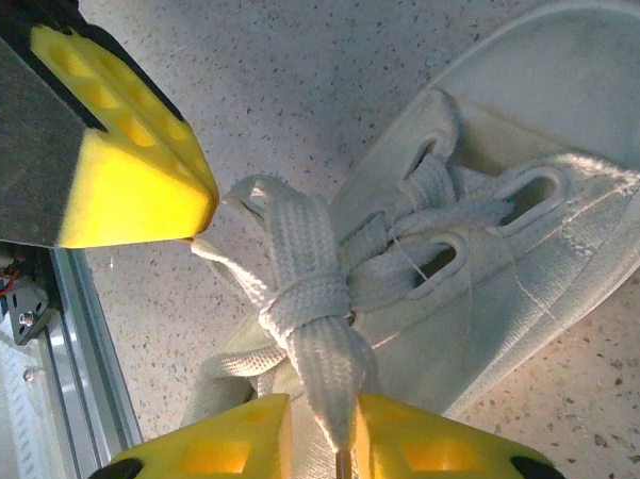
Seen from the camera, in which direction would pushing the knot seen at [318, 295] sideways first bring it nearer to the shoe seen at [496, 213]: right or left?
right
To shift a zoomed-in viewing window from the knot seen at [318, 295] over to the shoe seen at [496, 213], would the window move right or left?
right
